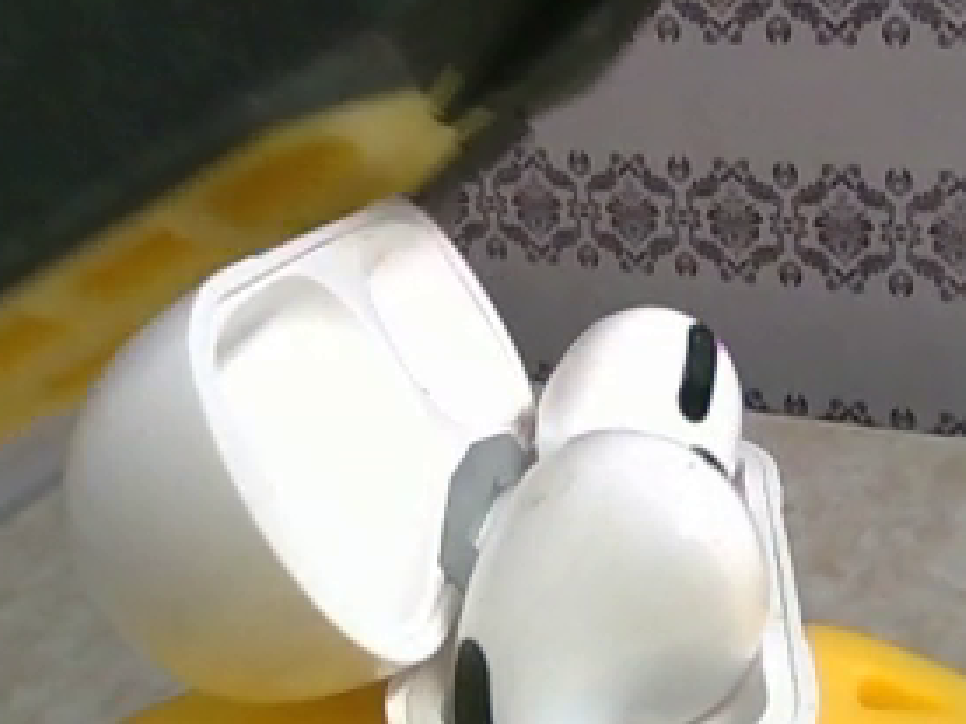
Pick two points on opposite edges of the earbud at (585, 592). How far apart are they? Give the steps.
True span: about 1.5 cm
Endpoints: (471, 580), (767, 612)
Span in pixels = sqrt((767 - 471)^2 + (612 - 580)^2) = 298 px
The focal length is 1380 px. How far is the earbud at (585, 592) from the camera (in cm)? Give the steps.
Distance = focal length * true span / span in pixels = 1380 * 1.5 / 298 = 6.9 cm
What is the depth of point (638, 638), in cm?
6.5
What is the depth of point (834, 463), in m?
0.63
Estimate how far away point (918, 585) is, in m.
0.54
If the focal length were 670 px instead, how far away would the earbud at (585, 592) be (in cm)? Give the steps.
Distance = focal length * true span / span in pixels = 670 * 1.5 / 298 = 3.4 cm
